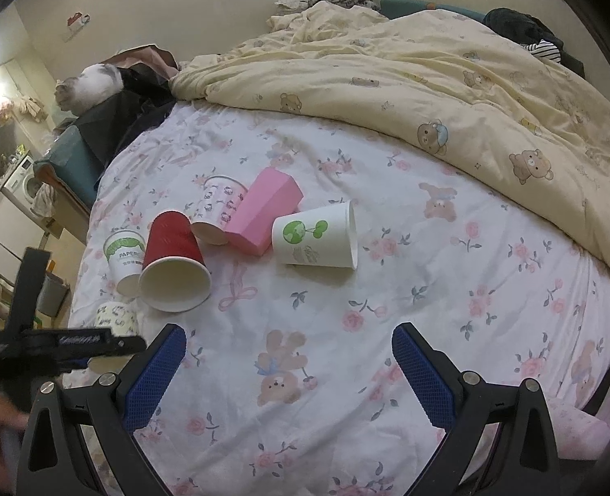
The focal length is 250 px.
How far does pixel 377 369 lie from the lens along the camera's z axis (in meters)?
0.200

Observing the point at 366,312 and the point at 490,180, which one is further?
the point at 490,180

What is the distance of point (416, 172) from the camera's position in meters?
0.311

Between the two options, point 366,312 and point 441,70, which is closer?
point 366,312

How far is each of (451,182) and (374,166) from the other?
4.40 inches

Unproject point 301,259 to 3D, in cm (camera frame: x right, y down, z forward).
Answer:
(-0.3, 1.2, 25.5)

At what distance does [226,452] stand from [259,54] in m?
0.891

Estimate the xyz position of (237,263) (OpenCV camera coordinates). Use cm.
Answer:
(-8.3, 1.8, 30.1)

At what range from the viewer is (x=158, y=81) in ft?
2.690

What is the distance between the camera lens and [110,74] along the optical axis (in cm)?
53.7

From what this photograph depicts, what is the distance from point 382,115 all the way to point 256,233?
0.262 metres

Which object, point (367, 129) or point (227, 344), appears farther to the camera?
point (367, 129)

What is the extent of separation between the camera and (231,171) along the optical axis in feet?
1.367

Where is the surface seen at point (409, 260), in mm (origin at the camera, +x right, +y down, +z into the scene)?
(112, 13, 253)

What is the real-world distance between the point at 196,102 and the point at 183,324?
0.757 meters

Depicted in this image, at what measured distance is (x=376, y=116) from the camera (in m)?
0.344

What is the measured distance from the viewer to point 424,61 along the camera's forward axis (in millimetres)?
410

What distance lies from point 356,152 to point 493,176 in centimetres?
20.6

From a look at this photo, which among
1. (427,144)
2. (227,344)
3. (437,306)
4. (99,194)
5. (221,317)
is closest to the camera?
(437,306)

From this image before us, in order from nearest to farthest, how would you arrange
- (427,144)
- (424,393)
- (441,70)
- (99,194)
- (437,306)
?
(424,393) → (437,306) → (427,144) → (441,70) → (99,194)

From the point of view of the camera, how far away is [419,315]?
0.220 m

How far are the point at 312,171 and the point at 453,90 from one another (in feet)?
1.097

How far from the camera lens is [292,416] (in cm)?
18.7
